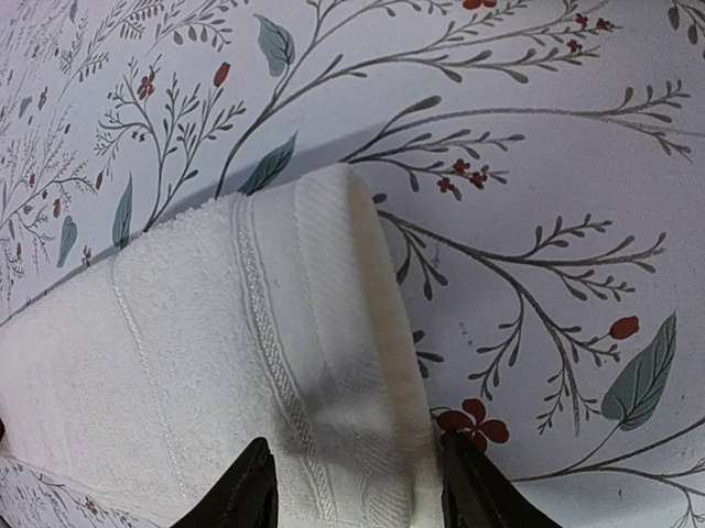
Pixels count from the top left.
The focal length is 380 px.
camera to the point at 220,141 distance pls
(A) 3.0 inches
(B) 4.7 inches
B
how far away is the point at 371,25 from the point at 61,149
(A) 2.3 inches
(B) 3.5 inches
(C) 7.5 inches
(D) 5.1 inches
C
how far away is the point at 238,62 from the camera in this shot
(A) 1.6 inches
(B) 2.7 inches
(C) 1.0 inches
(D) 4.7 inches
D
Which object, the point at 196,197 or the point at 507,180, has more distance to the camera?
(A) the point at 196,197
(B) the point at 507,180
A
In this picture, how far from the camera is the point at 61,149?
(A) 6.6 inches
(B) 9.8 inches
A
